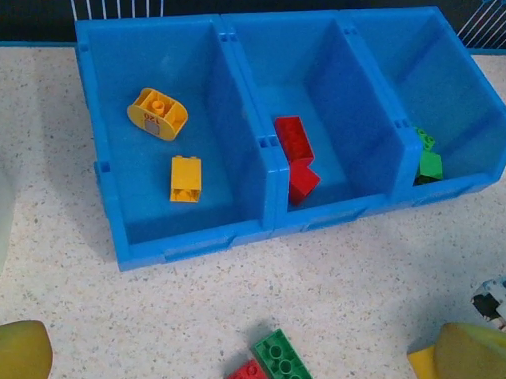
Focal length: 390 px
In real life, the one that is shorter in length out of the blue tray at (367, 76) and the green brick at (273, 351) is the green brick.
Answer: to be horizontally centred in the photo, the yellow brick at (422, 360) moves left.
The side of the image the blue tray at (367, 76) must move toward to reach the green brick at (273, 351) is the left.
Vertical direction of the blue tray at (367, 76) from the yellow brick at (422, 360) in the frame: up
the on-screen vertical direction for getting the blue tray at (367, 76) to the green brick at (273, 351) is down
